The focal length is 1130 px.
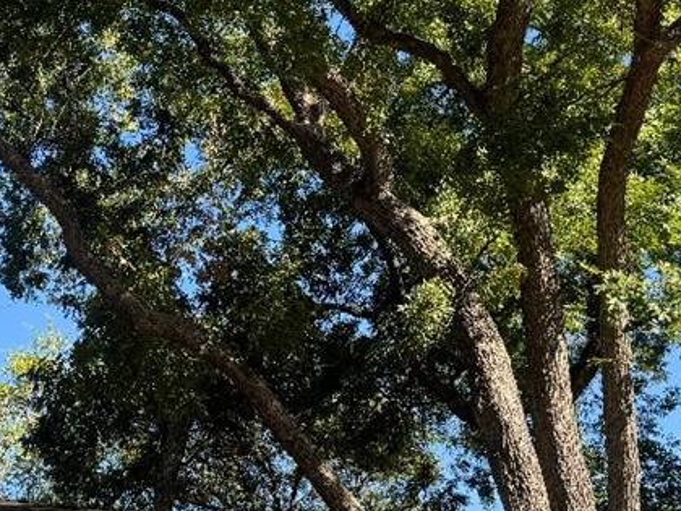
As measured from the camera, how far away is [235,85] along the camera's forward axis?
1418 cm

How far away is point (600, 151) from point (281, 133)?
4278 mm

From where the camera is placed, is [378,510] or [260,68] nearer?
[260,68]

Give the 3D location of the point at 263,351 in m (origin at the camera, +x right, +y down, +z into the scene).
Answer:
(-1.30, 1.62, 19.00)

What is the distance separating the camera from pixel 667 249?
1675cm

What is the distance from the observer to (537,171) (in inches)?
467

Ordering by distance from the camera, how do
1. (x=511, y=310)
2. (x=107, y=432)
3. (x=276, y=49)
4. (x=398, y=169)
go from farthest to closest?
1. (x=107, y=432)
2. (x=511, y=310)
3. (x=398, y=169)
4. (x=276, y=49)

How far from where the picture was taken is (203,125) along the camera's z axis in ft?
59.4

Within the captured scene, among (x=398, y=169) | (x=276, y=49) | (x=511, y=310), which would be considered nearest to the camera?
(x=276, y=49)

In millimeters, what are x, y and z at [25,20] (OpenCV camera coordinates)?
(-3815, -2851, 13543)

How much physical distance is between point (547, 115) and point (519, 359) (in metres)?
7.65

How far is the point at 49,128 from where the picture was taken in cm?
1696

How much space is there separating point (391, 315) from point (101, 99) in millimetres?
5923

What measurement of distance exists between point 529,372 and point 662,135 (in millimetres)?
4391

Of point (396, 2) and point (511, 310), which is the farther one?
point (511, 310)

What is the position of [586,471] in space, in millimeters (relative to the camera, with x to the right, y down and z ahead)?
(2544, 2287, 12254)

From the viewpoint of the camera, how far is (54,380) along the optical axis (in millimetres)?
21406

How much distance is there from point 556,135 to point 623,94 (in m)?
0.71

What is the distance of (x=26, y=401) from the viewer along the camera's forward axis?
26.9 m

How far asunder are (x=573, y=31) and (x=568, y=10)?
60 centimetres

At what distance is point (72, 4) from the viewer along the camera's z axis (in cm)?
1318

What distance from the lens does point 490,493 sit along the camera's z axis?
23.6 metres

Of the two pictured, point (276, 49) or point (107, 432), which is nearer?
point (276, 49)
